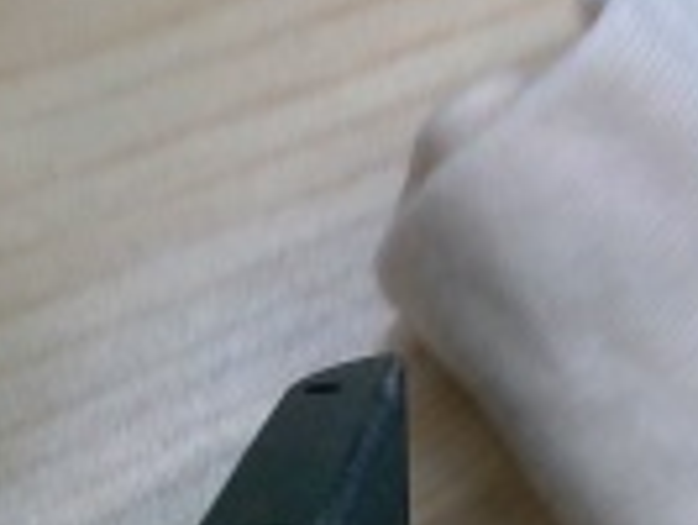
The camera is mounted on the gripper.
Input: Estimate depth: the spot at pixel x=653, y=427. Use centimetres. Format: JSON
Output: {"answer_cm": 8.9}
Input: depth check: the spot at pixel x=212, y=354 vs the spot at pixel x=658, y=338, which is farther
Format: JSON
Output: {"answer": "spot at pixel x=212, y=354"}
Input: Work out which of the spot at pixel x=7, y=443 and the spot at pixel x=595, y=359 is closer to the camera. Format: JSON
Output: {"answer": "spot at pixel x=595, y=359"}
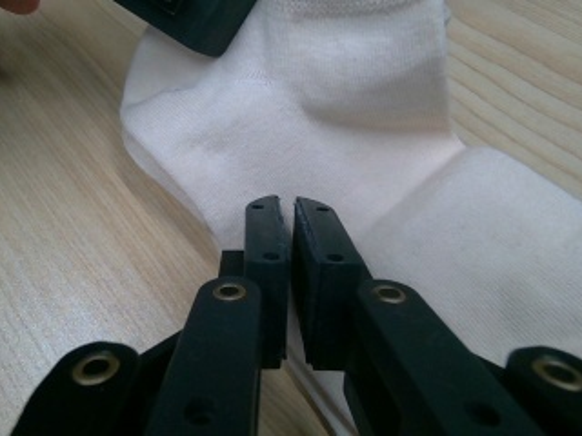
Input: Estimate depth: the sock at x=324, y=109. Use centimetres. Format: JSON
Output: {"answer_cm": 10.5}
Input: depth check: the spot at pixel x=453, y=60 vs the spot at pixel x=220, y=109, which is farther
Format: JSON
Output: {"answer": "spot at pixel x=453, y=60"}
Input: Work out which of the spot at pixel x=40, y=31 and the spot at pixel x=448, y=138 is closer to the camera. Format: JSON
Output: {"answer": "spot at pixel x=448, y=138"}
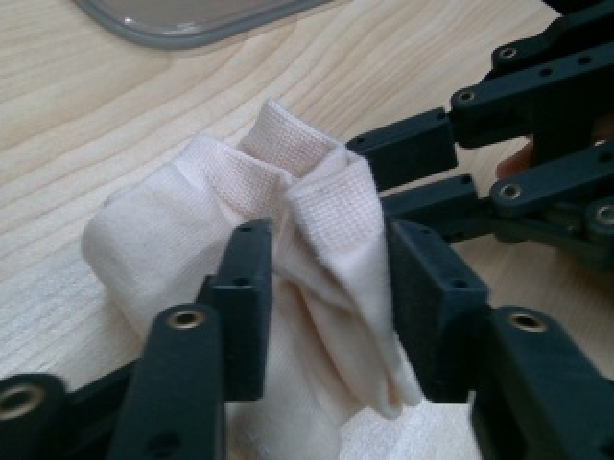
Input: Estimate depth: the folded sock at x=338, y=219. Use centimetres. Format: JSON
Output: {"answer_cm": 9.1}
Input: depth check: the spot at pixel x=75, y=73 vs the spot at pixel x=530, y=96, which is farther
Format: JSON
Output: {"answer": "spot at pixel x=75, y=73"}
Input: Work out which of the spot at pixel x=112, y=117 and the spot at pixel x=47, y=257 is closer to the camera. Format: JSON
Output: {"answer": "spot at pixel x=47, y=257"}
